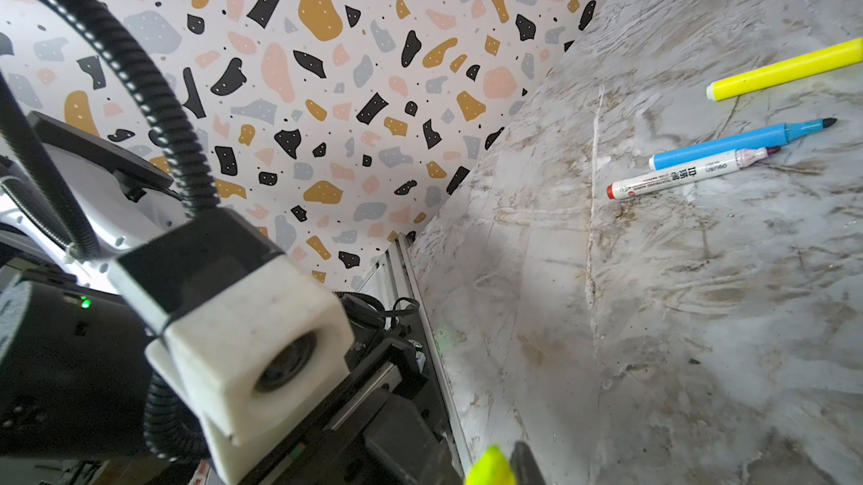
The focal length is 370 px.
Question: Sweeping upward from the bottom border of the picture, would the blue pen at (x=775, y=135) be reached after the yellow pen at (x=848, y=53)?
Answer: No

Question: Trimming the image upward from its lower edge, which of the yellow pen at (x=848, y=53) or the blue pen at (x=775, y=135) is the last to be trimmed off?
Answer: The yellow pen

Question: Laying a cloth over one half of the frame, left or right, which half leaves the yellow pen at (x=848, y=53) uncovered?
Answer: Left

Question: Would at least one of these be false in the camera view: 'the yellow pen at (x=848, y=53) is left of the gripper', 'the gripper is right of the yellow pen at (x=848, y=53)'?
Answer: Yes

